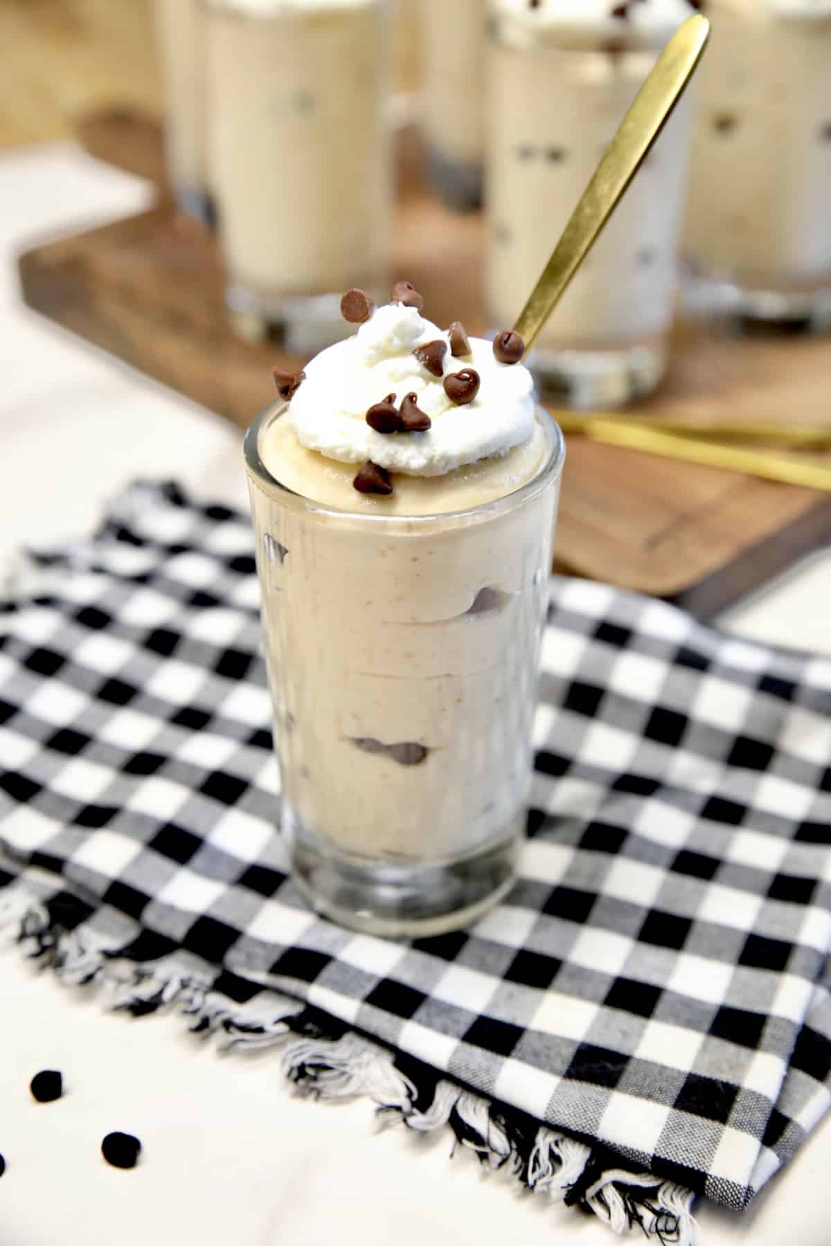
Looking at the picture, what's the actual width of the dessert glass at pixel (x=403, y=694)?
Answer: 5.1 centimetres
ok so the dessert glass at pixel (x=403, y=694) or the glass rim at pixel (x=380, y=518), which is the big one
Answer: The dessert glass
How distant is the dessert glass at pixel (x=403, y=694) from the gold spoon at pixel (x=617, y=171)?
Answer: 11.1 centimetres
